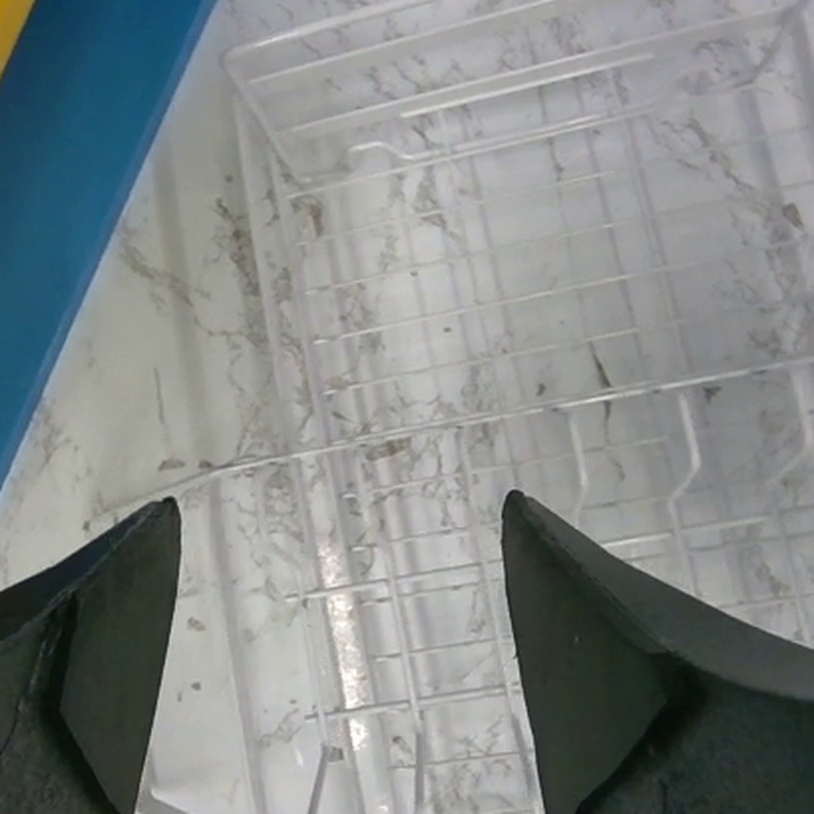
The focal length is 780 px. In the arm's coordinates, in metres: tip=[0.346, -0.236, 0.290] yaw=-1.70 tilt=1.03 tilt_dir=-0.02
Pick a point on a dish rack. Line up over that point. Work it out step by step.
Dish rack: at (604, 247)
Spot straight below the gripper: (438, 528)
Error right in the picture ~ 0.092 m
Error up in the picture ~ 0.147 m
Picture right, in the arm's axes = (cos(yaw), sin(yaw)) = (cos(-1.70), sin(-1.70)) = (-0.129, -0.992)
Picture up, in the arm's axes = (-sin(yaw), cos(yaw)) = (0.992, -0.129)
Move = error right * picture right + error up * picture up = 0.092 * (-0.129, -0.992) + 0.147 * (0.992, -0.129) = (0.134, -0.110) m
New position = tip + move = (0.346, -0.236) + (0.134, -0.110) = (0.480, -0.346) m
Distance to move = sqrt(0.134**2 + (-0.110)**2) = 0.173 m
Lined up before moving (within 0.02 m)? 0.173 >= 0.02, so no
